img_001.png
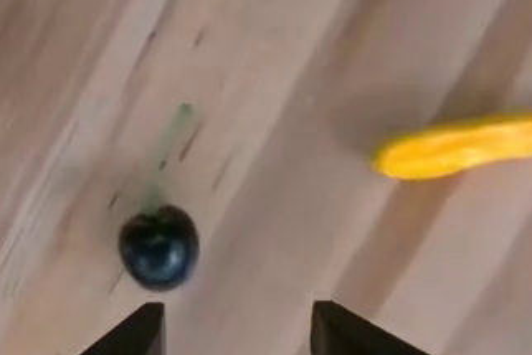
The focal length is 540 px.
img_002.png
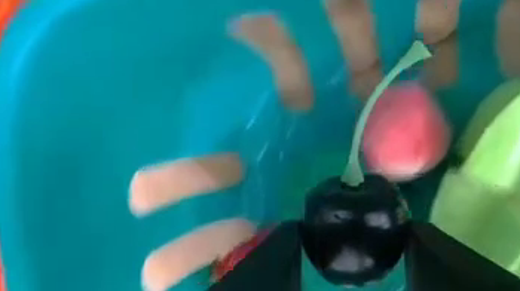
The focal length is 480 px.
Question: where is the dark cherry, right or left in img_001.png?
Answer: left

